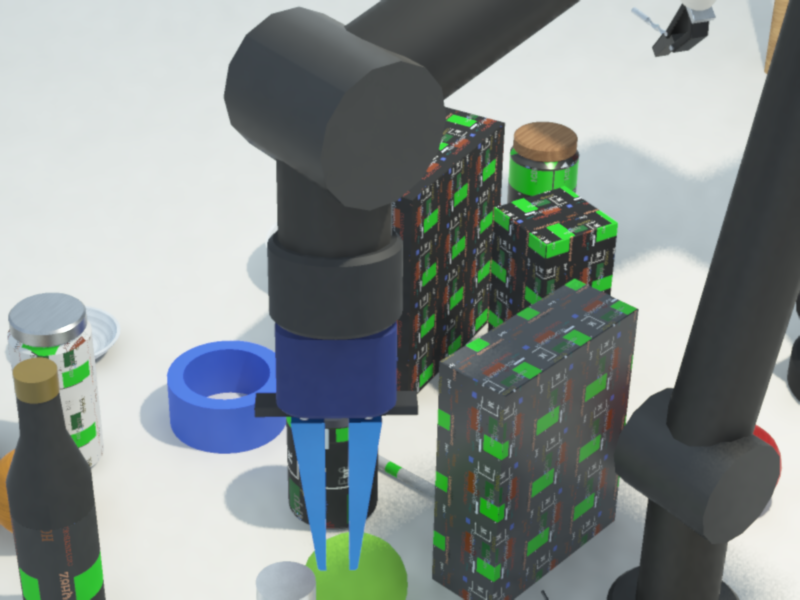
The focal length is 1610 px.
Operator: is the box at x=530, y=441 further away than 0.5 metres from cam
A) Yes
B) No
Robot: A
Operator: From where this photo was taken, how far away is the bottle at x=51, y=495?
A) 9.90 metres
B) 2.31 metres
C) 1.11 metres
D) 4.78 metres
Robot: C
Operator: When you look at this picture and think about how far things are from the camera, which would you say is nearer, point x=740, y=199 or point x=281, y=423?
A) point x=740, y=199
B) point x=281, y=423
Robot: A
Operator: What is the true 3D distance from the bottle at x=51, y=495 to the box at x=530, y=441?
A) 0.34 metres
B) 0.20 metres
Robot: A
Operator: how far away is point x=71, y=325 from the camera in this shot
A) 1.29 metres
B) 2.07 metres
C) 5.37 metres
D) 3.34 metres
Robot: A
